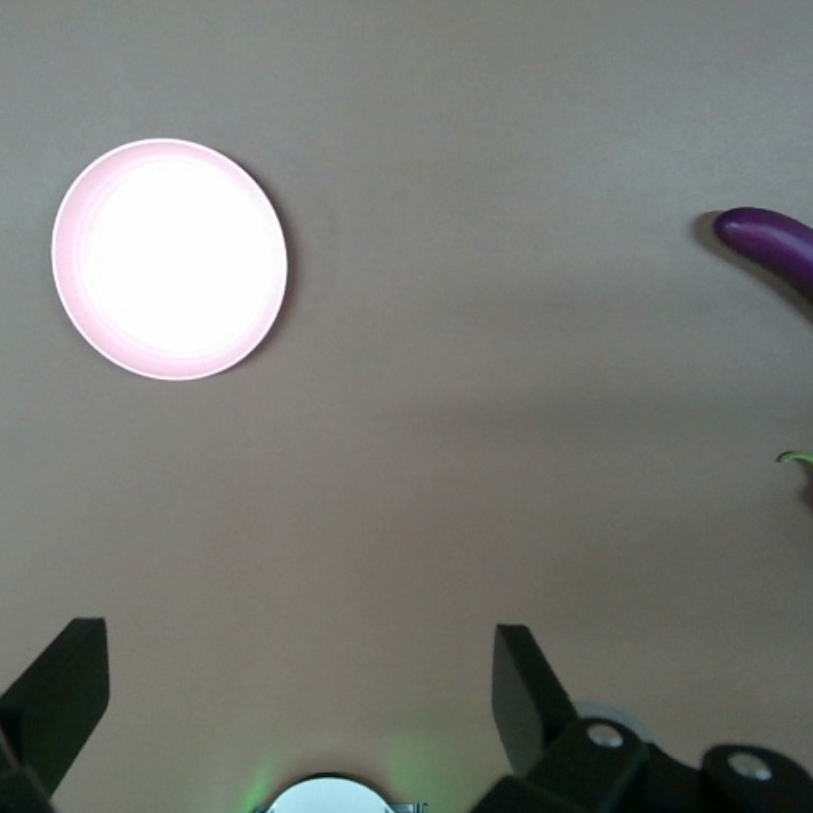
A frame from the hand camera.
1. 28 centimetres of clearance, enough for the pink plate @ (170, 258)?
yes
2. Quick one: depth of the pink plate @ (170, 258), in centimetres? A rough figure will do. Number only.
56
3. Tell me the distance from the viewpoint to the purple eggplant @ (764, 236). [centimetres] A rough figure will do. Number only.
52
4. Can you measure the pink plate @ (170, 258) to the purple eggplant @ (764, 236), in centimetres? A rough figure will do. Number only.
49
